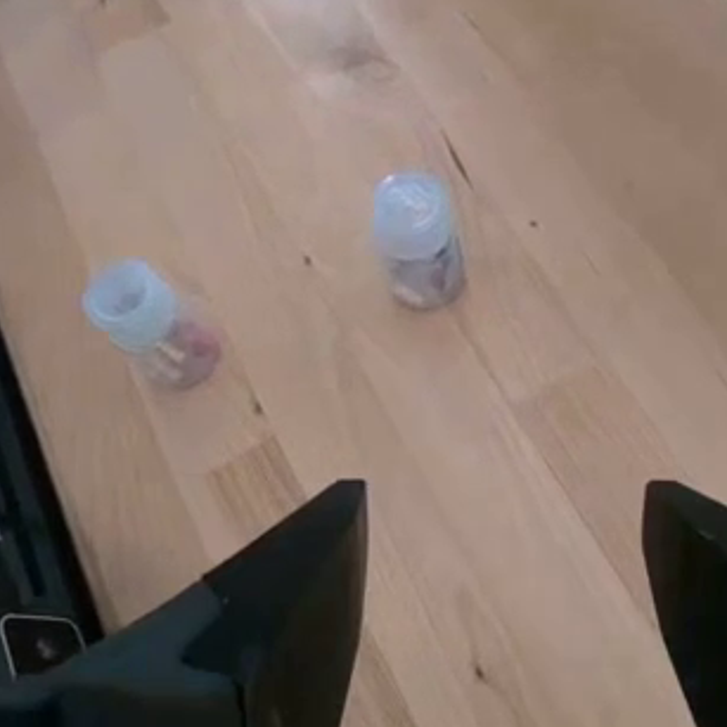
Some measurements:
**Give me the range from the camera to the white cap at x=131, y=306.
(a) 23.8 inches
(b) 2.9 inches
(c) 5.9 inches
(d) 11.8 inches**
d

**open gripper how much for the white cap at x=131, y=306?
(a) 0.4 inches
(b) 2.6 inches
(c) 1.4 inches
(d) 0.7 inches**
c

